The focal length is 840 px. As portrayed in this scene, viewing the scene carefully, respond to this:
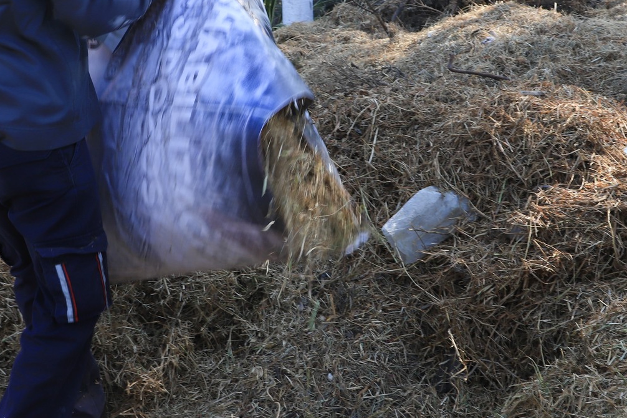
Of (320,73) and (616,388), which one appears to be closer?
(616,388)

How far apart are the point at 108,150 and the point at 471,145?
144cm

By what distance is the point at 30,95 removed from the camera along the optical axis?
1.84 meters

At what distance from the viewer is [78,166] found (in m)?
1.96

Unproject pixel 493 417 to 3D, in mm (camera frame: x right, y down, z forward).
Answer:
(522, 599, 2476)

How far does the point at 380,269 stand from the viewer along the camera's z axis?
289 centimetres

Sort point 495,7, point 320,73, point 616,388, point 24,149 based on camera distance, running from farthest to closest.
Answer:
point 495,7, point 320,73, point 616,388, point 24,149

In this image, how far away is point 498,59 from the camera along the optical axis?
13.3 feet

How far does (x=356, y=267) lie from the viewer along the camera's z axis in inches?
115

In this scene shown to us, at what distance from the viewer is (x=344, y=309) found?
2852 millimetres

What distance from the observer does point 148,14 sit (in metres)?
2.12

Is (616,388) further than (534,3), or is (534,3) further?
(534,3)

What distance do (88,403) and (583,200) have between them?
164 centimetres

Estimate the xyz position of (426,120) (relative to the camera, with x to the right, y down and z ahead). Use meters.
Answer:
(0.46, -0.36, 3.34)

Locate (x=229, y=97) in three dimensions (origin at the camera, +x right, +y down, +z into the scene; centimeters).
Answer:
(-20, -26, 198)

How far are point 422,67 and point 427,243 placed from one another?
1.49 metres

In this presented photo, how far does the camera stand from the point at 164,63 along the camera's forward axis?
2063 millimetres

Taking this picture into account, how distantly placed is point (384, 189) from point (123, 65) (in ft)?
4.44

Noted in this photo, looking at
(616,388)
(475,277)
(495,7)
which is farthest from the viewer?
(495,7)

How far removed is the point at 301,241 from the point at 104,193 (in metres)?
0.51

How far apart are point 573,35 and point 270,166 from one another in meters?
2.79

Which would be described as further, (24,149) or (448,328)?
(448,328)

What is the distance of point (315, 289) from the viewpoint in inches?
115
